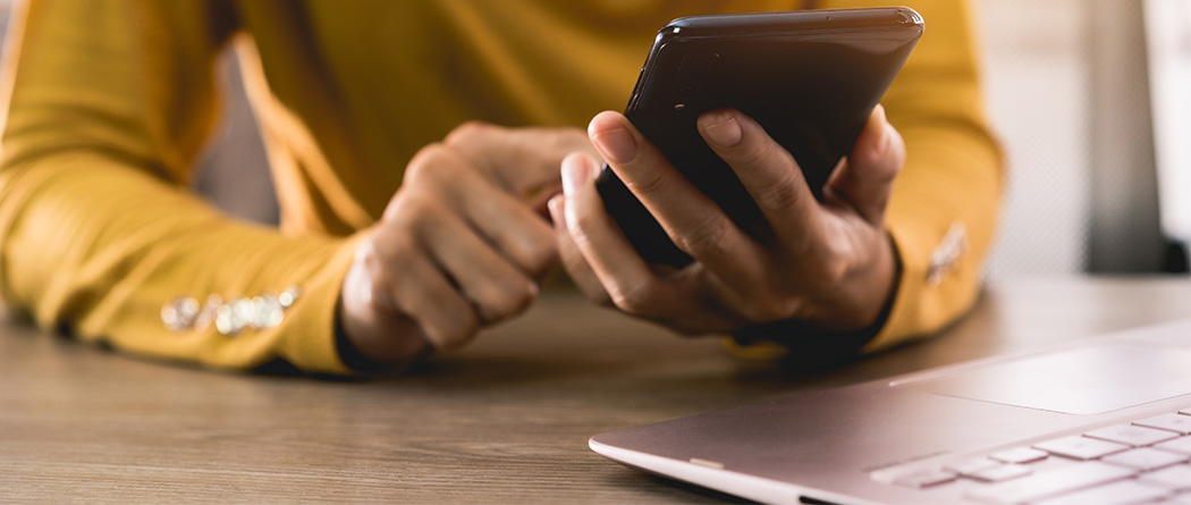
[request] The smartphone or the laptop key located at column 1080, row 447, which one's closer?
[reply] The nearer one is the laptop key.
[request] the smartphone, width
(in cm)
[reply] It's about 7 cm across.
